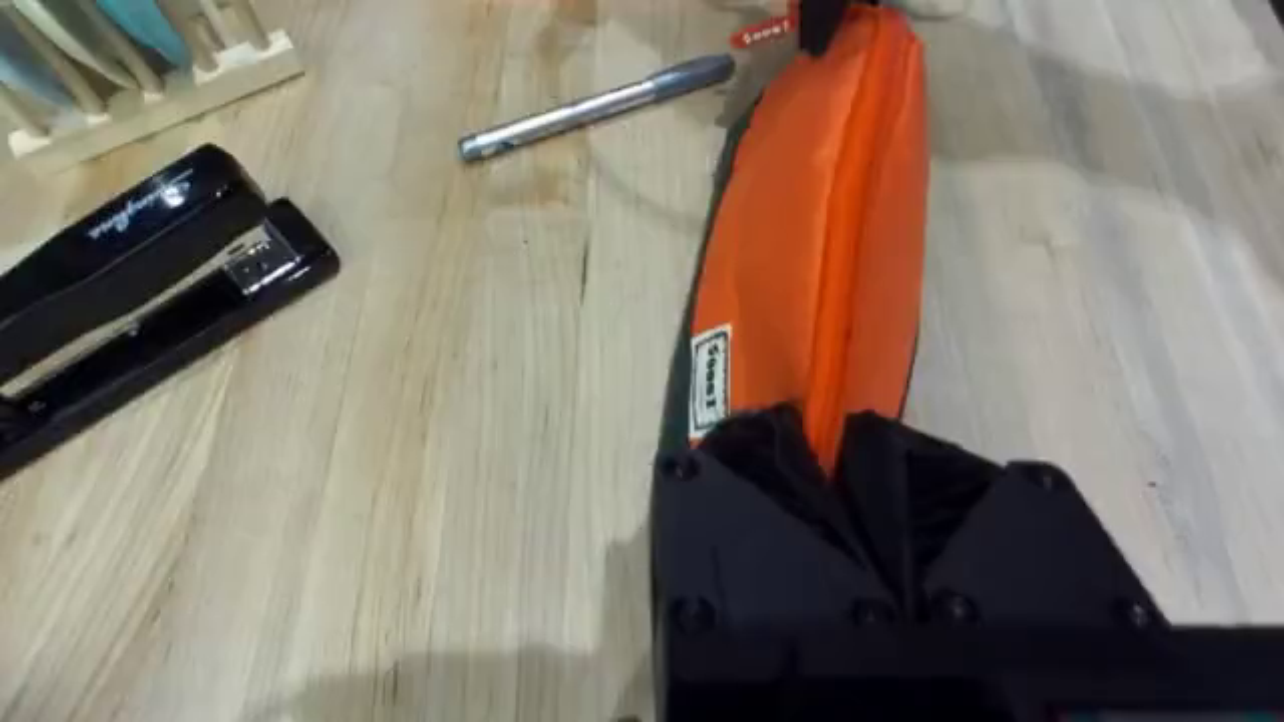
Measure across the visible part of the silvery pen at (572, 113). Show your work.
True span ≈ 14.3 cm
Endpoints: (457, 151), (734, 62)
Span in the image = √((734 - 457)² + (151 - 62)²) = 291 px
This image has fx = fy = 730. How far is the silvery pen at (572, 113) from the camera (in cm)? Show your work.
Distance from the camera = focal length · true span / span in the image = 730 · 14.3 / 291 = 35.9 cm
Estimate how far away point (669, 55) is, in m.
0.38
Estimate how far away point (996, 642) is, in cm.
9.5
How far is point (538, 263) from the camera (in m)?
0.32
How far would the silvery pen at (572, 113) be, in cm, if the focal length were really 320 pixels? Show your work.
Distance from the camera = focal length · true span / span in the image = 320 · 14.3 / 291 = 15.7 cm
